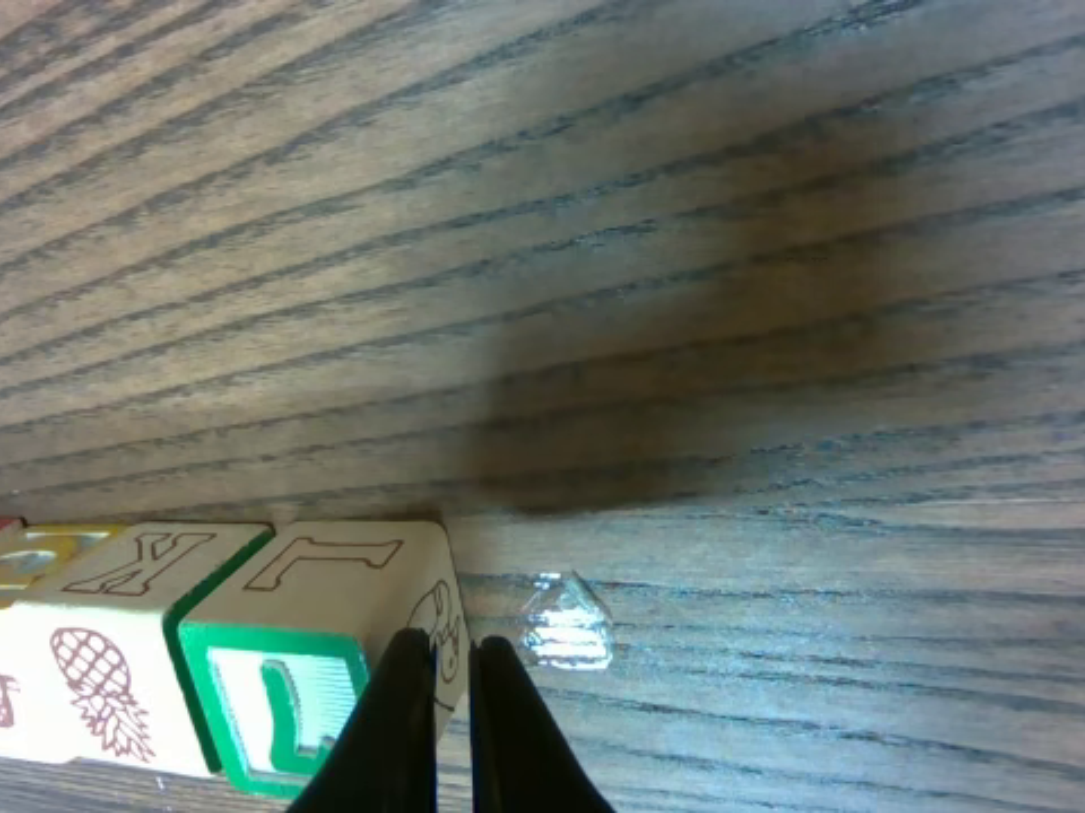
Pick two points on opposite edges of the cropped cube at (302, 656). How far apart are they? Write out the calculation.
Real size ≈ 4.1 cm
Endpoints: (199, 697), (458, 596)
Apparent size = √((458 - 199)² + (697 - 596)²) = 278 px
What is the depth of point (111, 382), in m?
0.131
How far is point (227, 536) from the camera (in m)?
0.127
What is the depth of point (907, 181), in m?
0.083
